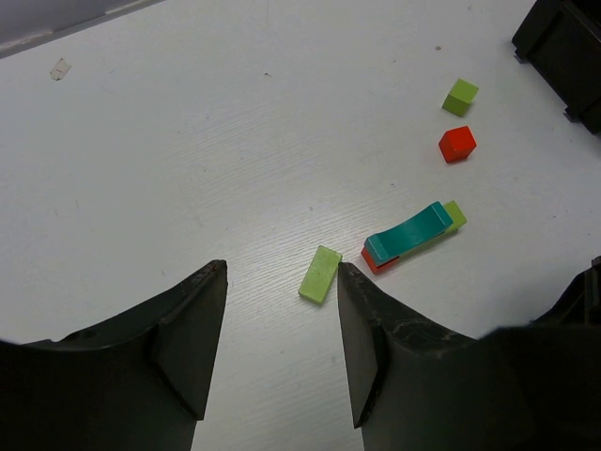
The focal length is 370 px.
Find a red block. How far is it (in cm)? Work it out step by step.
Position in the image: (457, 143)
Edge pixels: (451, 129), (463, 159)
Span in the image = √((463 - 451)² + (159 - 129)²) = 32 px
Actual span ≈ 3.4 cm
Depth = focal length × actual span / span in the image = 370 × 3.4 / 32 = 39.3 cm
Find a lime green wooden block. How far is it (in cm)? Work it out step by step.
Position in the image: (317, 279)
Edge pixels: (309, 300), (331, 250)
Span in the image = √((331 - 309)² + (300 - 250)²) = 55 px
Actual span ≈ 5.1 cm
Depth = focal length × actual span / span in the image = 370 × 5.1 / 55 = 34.3 cm
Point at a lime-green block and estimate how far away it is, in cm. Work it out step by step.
Position in the image: (452, 207)
Edge pixels: (454, 201), (455, 230)
Span in the image = √((455 - 454)² + (230 - 201)²) = 29 px
Actual span ≈ 2.9 cm
Depth = focal length × actual span / span in the image = 370 × 2.9 / 29 = 37.0 cm
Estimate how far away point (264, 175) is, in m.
0.405
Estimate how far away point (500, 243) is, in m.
0.367
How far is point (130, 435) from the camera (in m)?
0.072
